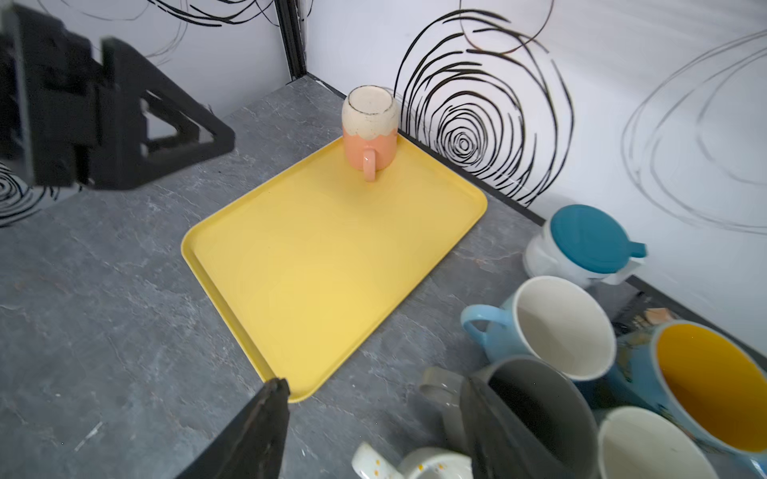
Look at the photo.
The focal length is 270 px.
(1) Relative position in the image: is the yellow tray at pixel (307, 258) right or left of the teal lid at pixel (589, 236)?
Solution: left
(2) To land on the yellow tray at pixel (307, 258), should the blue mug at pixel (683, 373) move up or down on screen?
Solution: up
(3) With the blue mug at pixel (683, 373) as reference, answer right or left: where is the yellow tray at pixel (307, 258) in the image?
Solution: left
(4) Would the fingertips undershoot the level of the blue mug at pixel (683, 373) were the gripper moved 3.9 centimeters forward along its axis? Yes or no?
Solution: Yes.
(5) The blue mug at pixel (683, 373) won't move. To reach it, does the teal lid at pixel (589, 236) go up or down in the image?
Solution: down
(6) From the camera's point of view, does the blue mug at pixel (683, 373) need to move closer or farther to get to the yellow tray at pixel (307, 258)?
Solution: farther
